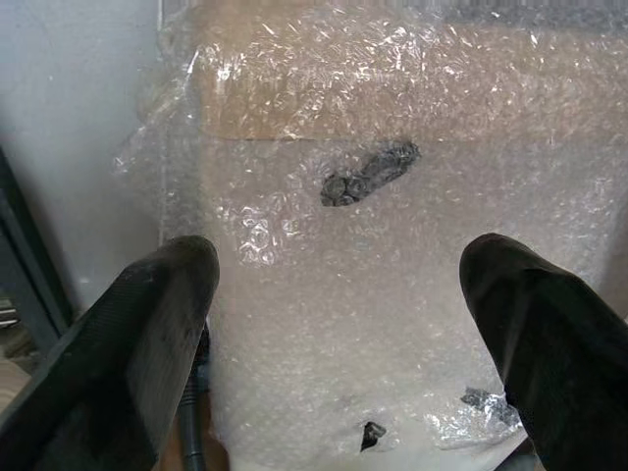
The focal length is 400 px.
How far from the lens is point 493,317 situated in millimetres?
84

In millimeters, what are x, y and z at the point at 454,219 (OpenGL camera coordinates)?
(80, 9, -228)

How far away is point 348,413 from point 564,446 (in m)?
0.244

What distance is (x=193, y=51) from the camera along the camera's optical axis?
17.8 cm

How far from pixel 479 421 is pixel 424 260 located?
159 mm

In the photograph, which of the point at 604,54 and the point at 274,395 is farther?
the point at 274,395

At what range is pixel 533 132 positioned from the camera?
0.695 feet

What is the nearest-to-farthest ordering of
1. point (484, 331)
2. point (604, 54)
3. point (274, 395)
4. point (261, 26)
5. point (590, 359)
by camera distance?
1. point (590, 359)
2. point (484, 331)
3. point (261, 26)
4. point (604, 54)
5. point (274, 395)

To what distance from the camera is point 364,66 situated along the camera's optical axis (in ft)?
0.608

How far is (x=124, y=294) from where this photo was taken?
6.6cm

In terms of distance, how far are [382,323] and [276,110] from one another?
0.147 m

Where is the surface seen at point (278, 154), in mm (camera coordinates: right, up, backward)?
(-19, 40, -195)

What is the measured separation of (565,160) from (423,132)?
9.3 centimetres

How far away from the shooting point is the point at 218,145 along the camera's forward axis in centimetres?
19.3

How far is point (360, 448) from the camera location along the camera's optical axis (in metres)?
0.311

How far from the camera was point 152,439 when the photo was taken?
68 mm

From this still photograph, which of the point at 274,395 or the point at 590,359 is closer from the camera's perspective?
the point at 590,359

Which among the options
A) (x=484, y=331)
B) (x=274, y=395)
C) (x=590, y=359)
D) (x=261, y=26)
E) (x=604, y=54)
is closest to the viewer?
(x=590, y=359)

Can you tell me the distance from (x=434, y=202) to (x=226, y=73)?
0.419 ft

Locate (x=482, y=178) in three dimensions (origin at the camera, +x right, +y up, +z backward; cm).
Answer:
(9.2, 3.2, -21.9)

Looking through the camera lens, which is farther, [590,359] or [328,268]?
[328,268]

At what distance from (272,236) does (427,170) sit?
91 millimetres

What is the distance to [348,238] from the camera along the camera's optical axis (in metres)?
0.224
